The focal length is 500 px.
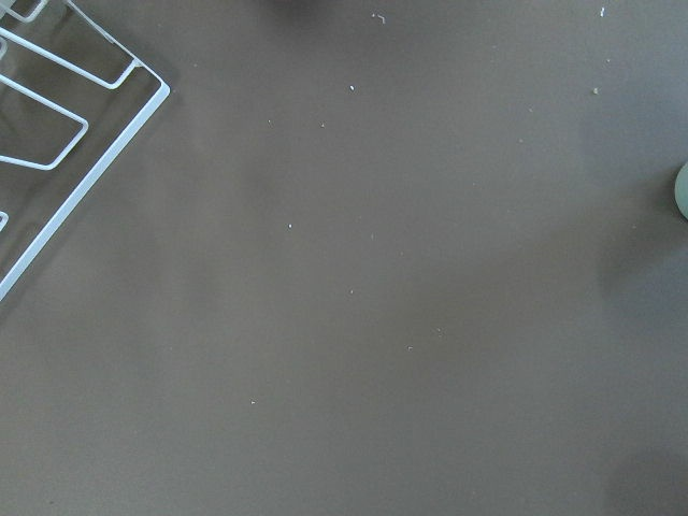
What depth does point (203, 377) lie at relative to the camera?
0.368 metres

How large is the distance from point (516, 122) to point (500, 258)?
0.102 m

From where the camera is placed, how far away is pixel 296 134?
368 millimetres

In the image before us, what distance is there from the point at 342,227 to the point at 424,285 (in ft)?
0.244

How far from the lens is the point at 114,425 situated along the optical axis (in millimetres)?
367

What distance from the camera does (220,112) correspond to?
1.202 ft

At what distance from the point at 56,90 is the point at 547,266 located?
0.383 m

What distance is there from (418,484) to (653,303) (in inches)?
8.75

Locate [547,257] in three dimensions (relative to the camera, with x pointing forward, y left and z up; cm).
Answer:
(37.3, -15.2, 0.3)

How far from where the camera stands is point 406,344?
0.371 metres

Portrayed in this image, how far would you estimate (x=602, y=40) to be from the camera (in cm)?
37.2

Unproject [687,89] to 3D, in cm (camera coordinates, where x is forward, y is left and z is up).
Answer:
(37.4, -25.8, 12.9)

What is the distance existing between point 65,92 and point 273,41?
0.156m

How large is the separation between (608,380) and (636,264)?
0.089m

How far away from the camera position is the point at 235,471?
0.370m

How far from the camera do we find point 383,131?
369 mm

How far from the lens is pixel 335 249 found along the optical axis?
0.370 meters

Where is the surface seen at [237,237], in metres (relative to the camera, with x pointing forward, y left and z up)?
(0.368, 0.079, 0.018)
